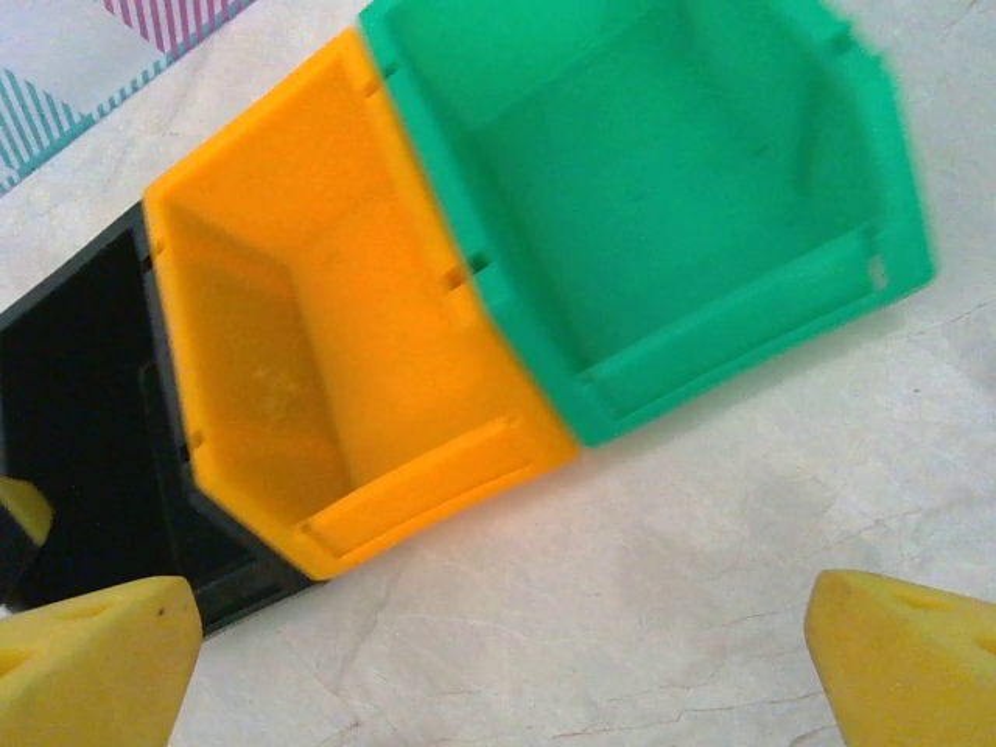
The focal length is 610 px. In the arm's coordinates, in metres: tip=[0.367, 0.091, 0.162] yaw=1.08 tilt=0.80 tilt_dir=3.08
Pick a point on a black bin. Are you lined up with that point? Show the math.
Black bin: pixel (78, 389)
Spot straight below the gripper: (660, 563)
Error right in the picture ≈ -0.278 m
Error up in the picture ≈ 0.085 m
Picture right, in the arm's axes = (cos(yaw), sin(yaw)) = (cos(1.08), sin(1.08)) = (0.471, 0.882)
Picture up, in the arm's axes = (-sin(yaw), cos(yaw)) = (-0.882, 0.471)
Move = error right × picture right + error up × picture up = -0.278 × (0.471, 0.882) + 0.085 × (-0.882, 0.471) = (-0.206, -0.205) m
Goal = tip + move = (0.367, 0.091) + (-0.206, -0.205) = (0.161, -0.114) m
Length of the move = √((-0.206)² + (-0.205)²) = 0.291 m
Lined up (within 0.02 m)? 0.291 ≥ 0.02, so no
